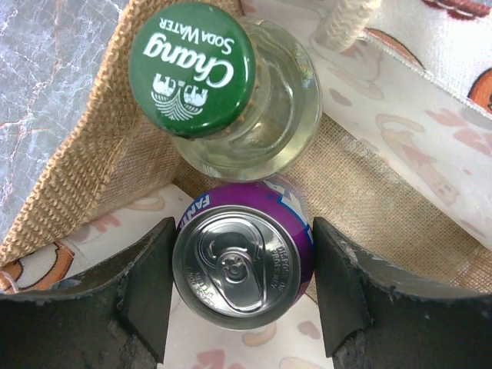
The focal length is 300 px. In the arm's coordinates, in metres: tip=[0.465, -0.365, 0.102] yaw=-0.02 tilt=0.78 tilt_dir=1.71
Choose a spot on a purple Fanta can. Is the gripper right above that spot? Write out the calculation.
Purple Fanta can: pixel (243, 265)
Going straight down, the gripper lands at: (245, 222)
Gap right in the picture ≈ 0.005 m
Gap up in the picture ≈ -0.008 m
Picture right, in the arm's axes = (cos(yaw), sin(yaw)) = (cos(-0.02), sin(-0.02)) = (1.000, -0.020)
Picture up, in the arm's axes = (-sin(yaw), cos(yaw)) = (0.020, 1.000)
Move = gap right × picture right + gap up × picture up = 0.005 × (1.000, -0.020) + (-0.008) × (0.020, 1.000) = (0.005, -0.008) m
New position = tip + move = (0.465, -0.365) + (0.005, -0.008) = (0.470, -0.373) m
Length of the move = √(0.005² + (-0.008)²) = 0.009 m
Lined up (within 0.02 m)? 0.009 < 0.02, so yes
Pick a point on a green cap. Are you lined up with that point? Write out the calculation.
Green cap: pixel (192, 69)
Going straight down, the gripper lands at: (245, 222)
Gap right in the picture ≈ 0.005 m, ignoring height (the point only appears left of the landing spot because of the viewpoint)
Gap up in the picture ≈ 0.051 m
Picture right, in the arm's axes = (cos(yaw), sin(yaw)) = (cos(-0.02), sin(-0.02)) = (1.000, -0.020)
Picture up, in the arm's axes = (-sin(yaw), cos(yaw)) = (0.020, 1.000)
Move = gap right × picture right + gap up × picture up = 0.005 × (1.000, -0.020) + 0.051 × (0.020, 1.000) = (0.006, 0.051) m
New position = tip + move = (0.465, -0.365) + (0.006, 0.051) = (0.471, -0.314) m
Length of the move = √(0.006² + 0.051²) = 0.051 m
Lined up (within 0.02 m)? 0.051 ≥ 0.02, so no
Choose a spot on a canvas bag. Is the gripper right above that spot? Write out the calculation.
Canvas bag: pixel (100, 154)
Going straight down, the gripper lands at: (245, 222)
Gap right in the picture ≈ -0.037 m
Gap up in the picture ≈ 0.034 m
Picture right, in the arm's axes = (cos(yaw), sin(yaw)) = (cos(-0.02), sin(-0.02)) = (1.000, -0.020)
Picture up, in the arm's axes = (-sin(yaw), cos(yaw)) = (0.020, 1.000)
Move = gap right × picture right + gap up × picture up = -0.037 × (1.000, -0.020) + 0.034 × (0.020, 1.000) = (-0.036, 0.035) m
New position = tip + move = (0.465, -0.365) + (-0.036, 0.035) = (0.429, -0.330) m
Length of the move = √((-0.036)² + 0.035²) = 0.050 m
Lined up (within 0.02 m)? 0.050 ≥ 0.02, so no
